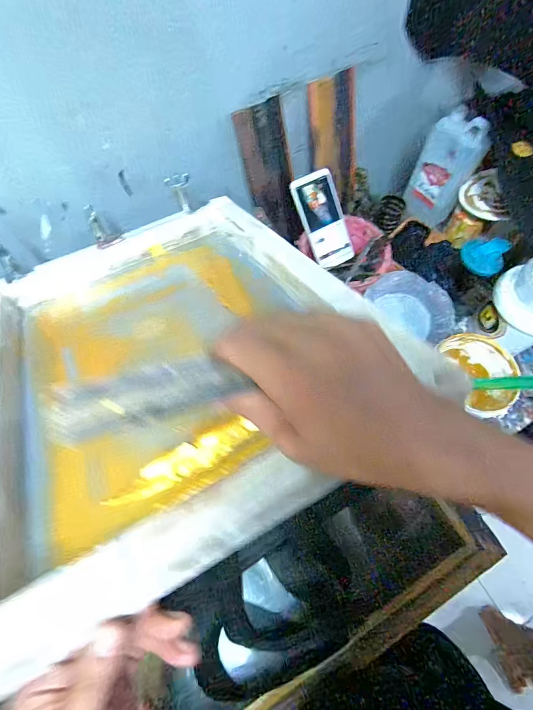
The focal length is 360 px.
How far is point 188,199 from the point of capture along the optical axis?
0.658 meters

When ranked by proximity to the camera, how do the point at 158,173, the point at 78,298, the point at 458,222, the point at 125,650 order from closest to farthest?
the point at 125,650 < the point at 78,298 < the point at 158,173 < the point at 458,222

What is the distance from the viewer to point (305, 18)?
564mm

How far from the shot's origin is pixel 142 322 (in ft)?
1.419

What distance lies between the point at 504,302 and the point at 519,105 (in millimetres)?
410

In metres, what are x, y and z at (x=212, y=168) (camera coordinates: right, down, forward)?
(-0.098, -0.339, 0.660)

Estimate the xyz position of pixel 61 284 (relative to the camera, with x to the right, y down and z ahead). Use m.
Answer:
(-0.281, -0.097, 0.500)

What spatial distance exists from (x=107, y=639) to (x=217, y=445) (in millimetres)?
133

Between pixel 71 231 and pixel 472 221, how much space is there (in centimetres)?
75.6

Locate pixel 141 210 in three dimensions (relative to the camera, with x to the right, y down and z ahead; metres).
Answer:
(-0.215, -0.248, 0.627)

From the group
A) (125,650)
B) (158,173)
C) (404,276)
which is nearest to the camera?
(125,650)

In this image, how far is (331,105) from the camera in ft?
2.053

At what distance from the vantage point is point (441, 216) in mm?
759

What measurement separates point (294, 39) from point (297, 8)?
0.036 metres

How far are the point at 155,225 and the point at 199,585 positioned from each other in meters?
0.473

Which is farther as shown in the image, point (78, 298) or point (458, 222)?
point (458, 222)

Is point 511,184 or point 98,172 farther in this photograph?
point 511,184

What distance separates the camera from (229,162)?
66.6cm

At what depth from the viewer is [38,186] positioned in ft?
1.763

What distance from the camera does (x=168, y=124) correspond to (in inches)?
23.25

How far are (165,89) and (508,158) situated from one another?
0.676m

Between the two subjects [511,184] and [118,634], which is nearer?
[118,634]

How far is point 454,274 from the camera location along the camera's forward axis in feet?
2.434
